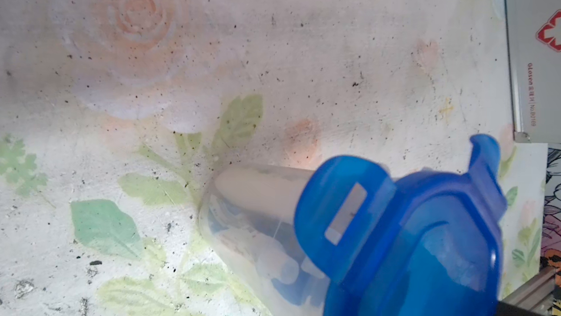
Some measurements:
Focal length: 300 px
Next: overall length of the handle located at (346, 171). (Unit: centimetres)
approximately 3.2 cm
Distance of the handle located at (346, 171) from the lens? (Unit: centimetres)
approximately 8.7 cm
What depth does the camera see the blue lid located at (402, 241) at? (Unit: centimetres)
approximately 9.5 cm
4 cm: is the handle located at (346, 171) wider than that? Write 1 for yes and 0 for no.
0
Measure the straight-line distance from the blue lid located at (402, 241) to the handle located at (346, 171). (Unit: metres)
approximately 0.030 m
